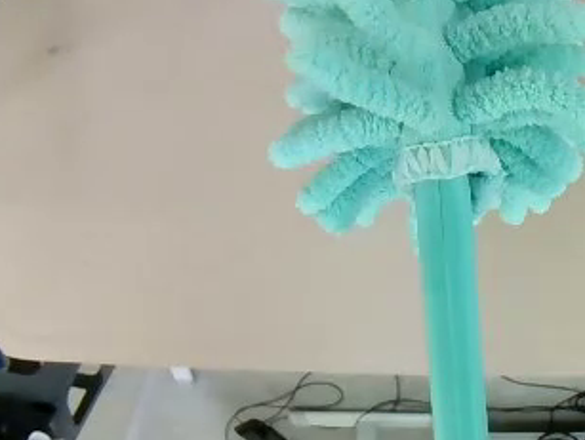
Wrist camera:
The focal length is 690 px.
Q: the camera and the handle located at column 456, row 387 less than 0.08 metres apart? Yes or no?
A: No
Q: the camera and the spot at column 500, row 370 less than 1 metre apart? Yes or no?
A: Yes
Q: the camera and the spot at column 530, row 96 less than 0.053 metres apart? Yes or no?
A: No
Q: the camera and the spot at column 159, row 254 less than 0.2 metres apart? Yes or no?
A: No
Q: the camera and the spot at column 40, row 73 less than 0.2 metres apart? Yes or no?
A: No
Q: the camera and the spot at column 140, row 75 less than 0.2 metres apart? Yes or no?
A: No
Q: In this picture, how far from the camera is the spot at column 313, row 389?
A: The camera is 2.082 metres from the spot at column 313, row 389.
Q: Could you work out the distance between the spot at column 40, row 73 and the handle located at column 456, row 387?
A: Approximately 0.426 metres.
